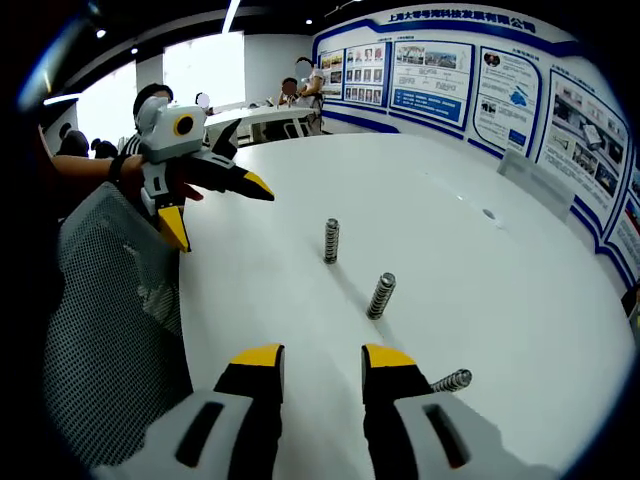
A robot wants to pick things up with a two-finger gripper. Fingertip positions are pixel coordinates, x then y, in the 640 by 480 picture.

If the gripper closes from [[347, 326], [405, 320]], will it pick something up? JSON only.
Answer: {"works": false, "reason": "misses"}

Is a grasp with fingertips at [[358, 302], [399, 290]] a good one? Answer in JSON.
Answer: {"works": true}

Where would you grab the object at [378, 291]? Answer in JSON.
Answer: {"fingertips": [[371, 275], [389, 326]]}

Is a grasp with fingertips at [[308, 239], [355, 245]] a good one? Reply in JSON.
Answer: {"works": true}

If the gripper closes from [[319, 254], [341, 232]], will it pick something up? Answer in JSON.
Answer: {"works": true}

